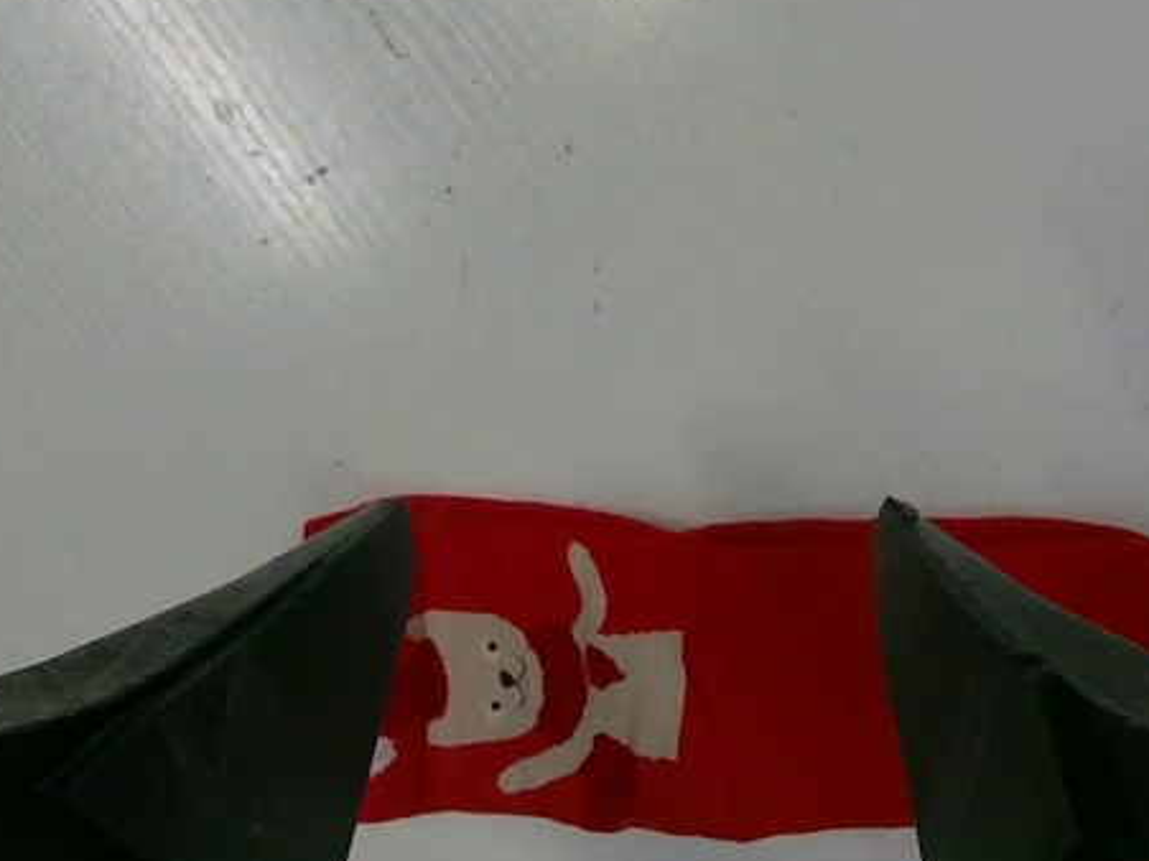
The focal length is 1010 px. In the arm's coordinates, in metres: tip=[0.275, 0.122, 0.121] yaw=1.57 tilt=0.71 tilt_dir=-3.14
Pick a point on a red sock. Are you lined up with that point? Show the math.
Red sock: at (607, 671)
Going straight down, the gripper lands at: (659, 406)
Gap right in the picture ~ -0.013 m
Gap up in the picture ~ -0.066 m
Picture right, in the arm's axes = (cos(yaw), sin(yaw)) = (cos(1.57), sin(1.57)) = (0.001, 1.000)
Picture up, in the arm's axes = (-sin(yaw), cos(yaw)) = (-1.000, 0.001)
Move = gap right * picture right + gap up * picture up = -0.013 * (0.001, 1.000) + (-0.066) * (-1.000, 0.001) = (0.066, -0.013) m
New position = tip + move = (0.275, 0.122) + (0.066, -0.013) = (0.341, 0.109) m
Distance to move = sqrt(0.066**2 + (-0.013)**2) = 0.067 m
Lined up (within 0.02 m)? 0.067 >= 0.02, so no
